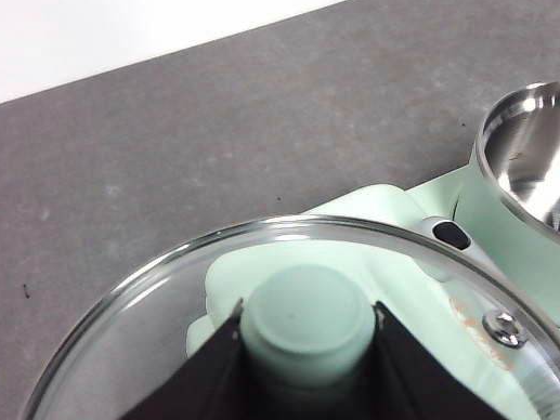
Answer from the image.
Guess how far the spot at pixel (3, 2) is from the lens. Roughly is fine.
Approx. 52 cm.
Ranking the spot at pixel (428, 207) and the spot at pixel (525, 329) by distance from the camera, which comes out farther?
The spot at pixel (428, 207).
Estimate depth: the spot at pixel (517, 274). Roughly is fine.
Approx. 31 cm.
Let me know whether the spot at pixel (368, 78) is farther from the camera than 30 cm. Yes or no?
Yes.
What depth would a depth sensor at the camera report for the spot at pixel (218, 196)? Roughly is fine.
Approx. 49 cm.
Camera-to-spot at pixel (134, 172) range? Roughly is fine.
Approx. 51 cm.
